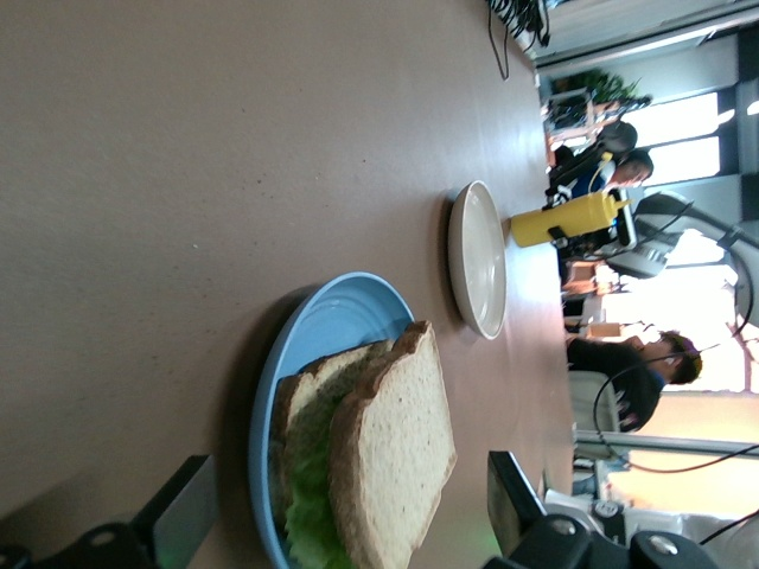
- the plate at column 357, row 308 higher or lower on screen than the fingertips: higher
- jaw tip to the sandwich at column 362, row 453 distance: 48 millimeters
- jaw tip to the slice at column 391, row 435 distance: 75 millimeters
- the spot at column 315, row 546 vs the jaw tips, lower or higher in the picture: lower
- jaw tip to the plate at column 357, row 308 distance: 166 millimeters
